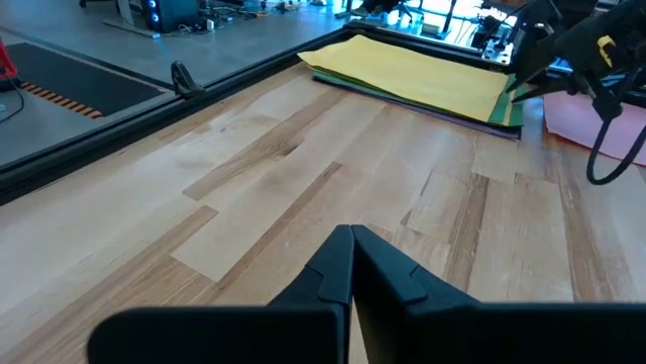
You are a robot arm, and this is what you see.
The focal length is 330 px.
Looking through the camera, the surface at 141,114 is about 35.5 cm away.
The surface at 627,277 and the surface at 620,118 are 38.7 cm apart.
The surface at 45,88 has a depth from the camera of 229.1 cm.
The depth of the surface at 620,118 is 51.6 cm.
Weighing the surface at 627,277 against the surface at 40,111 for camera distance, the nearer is the surface at 627,277.
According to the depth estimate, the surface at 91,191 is 27.6 cm from the camera.
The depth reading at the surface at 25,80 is 235.5 cm.
